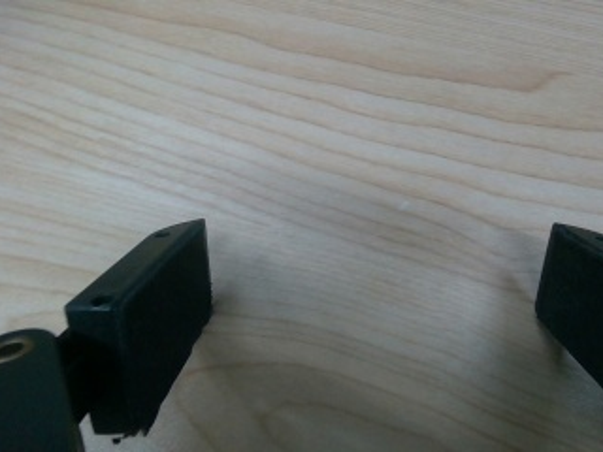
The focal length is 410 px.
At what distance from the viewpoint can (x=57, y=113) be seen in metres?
0.138

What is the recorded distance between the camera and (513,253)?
0.104 metres

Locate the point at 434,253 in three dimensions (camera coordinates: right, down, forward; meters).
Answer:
(0.035, 0.007, 0.105)

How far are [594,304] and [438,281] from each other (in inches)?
1.45

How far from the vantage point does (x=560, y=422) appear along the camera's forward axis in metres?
0.086

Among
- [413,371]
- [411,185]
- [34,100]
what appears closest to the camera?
[413,371]

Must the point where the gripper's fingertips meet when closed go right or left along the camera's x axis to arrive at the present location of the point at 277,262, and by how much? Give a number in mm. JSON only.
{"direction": "left", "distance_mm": 24}

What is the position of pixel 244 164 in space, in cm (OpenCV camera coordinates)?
(-1.7, -1.8, 12.3)

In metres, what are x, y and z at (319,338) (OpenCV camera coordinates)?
(0.004, 0.027, 0.098)

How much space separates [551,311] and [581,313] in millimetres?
15

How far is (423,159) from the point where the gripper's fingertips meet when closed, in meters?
0.033

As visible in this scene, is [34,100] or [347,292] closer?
[347,292]

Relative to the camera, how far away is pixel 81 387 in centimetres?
6.3

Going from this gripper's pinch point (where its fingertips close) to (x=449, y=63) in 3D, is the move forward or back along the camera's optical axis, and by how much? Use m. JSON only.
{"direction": "forward", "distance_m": 0.025}

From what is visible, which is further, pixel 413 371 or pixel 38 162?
pixel 38 162

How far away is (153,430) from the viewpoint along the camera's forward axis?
0.093m

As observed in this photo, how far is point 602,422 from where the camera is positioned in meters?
0.085

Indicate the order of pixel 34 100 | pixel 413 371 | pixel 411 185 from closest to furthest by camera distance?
pixel 413 371 → pixel 411 185 → pixel 34 100

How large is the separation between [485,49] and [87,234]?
14.1cm

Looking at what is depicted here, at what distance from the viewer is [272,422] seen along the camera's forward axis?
9.1cm

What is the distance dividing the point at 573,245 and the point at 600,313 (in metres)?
0.013

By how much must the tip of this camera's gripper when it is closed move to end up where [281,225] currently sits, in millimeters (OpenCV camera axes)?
(-23, -7, 2)

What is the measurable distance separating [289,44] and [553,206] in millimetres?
102

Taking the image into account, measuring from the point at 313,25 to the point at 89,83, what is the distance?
8.0cm

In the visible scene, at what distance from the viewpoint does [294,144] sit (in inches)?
4.93

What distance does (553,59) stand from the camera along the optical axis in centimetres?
13.5
